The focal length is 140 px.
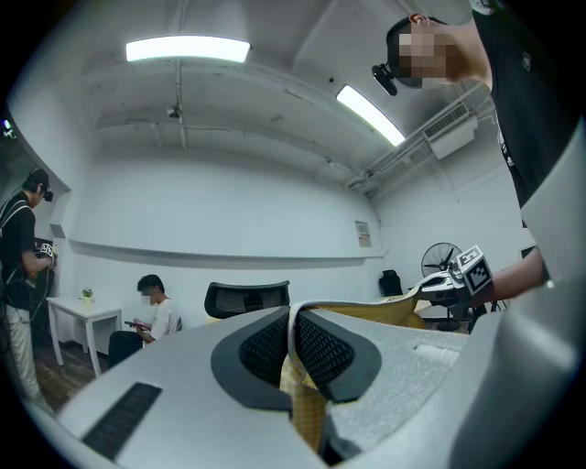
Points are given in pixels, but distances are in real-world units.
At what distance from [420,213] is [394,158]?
4.162 feet

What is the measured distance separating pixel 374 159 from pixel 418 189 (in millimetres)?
1148

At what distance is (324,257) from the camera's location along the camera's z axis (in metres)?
2.207

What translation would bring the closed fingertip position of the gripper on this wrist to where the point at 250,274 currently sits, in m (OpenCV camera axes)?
(-0.569, 0.460, 1.624)

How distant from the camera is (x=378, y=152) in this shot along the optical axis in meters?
2.338

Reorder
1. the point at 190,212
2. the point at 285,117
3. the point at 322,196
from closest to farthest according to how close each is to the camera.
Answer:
1. the point at 190,212
2. the point at 285,117
3. the point at 322,196

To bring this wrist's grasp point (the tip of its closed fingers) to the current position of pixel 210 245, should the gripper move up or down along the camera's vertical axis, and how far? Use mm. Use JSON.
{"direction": "down", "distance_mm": 68}

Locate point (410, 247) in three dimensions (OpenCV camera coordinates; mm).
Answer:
(2474, 265, 2404)

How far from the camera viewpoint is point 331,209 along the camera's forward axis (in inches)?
102.53

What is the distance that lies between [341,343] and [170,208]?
216.3 centimetres

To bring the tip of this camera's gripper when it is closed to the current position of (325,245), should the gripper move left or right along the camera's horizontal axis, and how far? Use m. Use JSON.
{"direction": "right", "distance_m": 0.532}

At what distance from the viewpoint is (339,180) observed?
9.667ft

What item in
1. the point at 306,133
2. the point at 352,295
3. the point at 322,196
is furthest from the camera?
the point at 322,196

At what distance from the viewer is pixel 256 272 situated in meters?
1.771

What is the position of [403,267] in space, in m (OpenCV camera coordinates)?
(2.380, 0.689, 2.498)

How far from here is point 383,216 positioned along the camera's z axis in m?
3.074

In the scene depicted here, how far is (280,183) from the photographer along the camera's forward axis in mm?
2269

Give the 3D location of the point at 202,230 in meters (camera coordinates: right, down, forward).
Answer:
(-1.137, -0.061, 1.563)

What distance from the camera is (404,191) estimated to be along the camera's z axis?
2.580 metres

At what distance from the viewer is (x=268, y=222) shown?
1.972m

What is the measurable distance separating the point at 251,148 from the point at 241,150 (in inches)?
6.99

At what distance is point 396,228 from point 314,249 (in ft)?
6.990

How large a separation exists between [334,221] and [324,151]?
131.8cm

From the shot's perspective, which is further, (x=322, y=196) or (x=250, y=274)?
(x=322, y=196)

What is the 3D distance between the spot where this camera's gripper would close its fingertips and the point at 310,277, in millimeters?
2046

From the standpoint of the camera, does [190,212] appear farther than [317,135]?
No

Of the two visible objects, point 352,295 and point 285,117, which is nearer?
point 285,117
